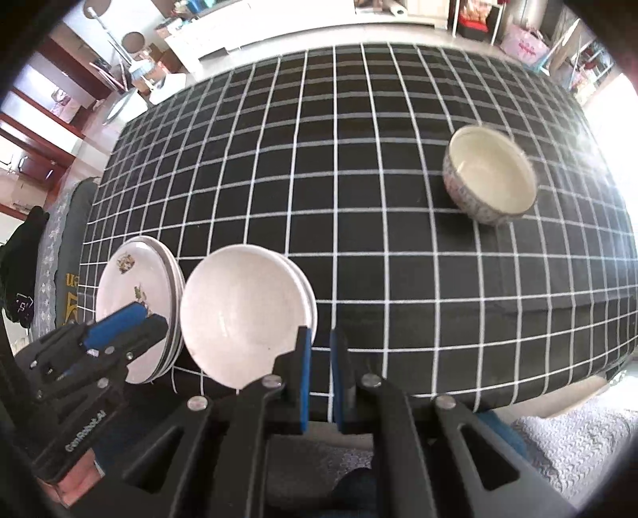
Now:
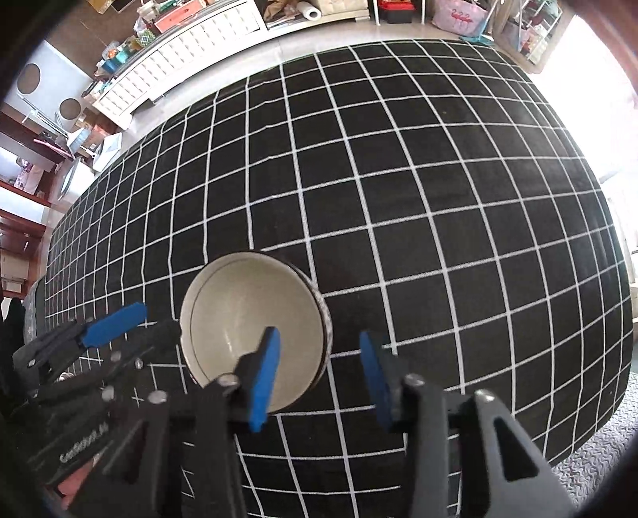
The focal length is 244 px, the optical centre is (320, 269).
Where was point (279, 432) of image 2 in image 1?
[477, 273]
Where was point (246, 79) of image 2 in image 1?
[413, 44]
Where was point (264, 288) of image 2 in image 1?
[493, 154]
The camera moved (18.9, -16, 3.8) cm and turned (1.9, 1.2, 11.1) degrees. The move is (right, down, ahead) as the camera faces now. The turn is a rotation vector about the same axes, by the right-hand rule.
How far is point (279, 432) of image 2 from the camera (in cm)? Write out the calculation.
In image 1: (477, 273)
Lens distortion: too large to triangulate
Estimated depth ≈ 17.5 cm
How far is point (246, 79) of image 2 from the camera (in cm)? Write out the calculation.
In image 1: (413, 44)
Lens distortion: too large to triangulate
Estimated depth ≈ 25.8 cm
